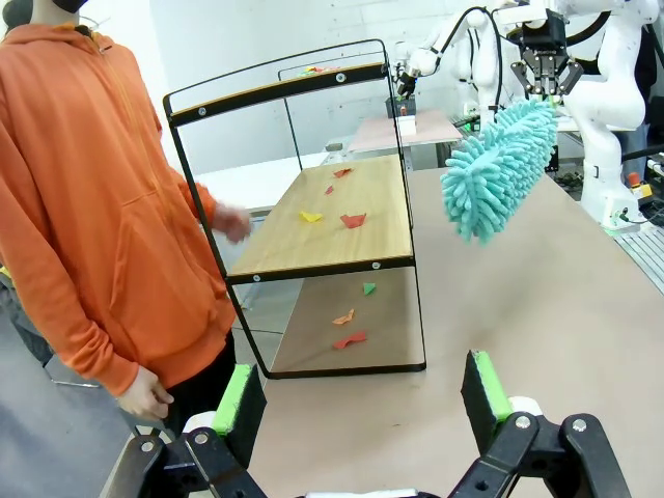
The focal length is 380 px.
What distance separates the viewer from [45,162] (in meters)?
0.375

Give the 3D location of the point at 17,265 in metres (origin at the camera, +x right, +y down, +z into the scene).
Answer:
(-0.398, 0.013, 0.355)

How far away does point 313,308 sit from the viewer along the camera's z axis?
0.592 m

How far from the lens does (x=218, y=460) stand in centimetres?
8.5

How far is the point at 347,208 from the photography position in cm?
49.8

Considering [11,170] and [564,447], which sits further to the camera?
[11,170]

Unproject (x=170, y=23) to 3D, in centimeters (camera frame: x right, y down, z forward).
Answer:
(-89.0, -127.4, 166.1)

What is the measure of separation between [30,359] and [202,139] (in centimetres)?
207.8

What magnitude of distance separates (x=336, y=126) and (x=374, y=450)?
3.389 metres

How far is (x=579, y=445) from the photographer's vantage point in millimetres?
74

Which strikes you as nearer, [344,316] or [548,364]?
[548,364]

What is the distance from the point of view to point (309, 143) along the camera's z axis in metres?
3.498

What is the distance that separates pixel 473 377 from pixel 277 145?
302.1cm

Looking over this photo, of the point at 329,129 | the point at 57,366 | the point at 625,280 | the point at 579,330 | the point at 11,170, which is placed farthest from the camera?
the point at 329,129

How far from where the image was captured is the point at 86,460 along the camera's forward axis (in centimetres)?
129.6

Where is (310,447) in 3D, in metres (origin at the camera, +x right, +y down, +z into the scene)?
(-0.023, 0.205, 0.364)

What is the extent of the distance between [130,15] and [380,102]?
2.365 m

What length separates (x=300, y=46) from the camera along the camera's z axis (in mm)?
3074

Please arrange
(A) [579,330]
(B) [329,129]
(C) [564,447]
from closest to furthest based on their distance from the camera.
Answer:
(C) [564,447] < (A) [579,330] < (B) [329,129]

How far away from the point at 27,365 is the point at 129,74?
103.43 inches

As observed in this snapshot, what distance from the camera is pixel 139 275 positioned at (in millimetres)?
508

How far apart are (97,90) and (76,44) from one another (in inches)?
3.70
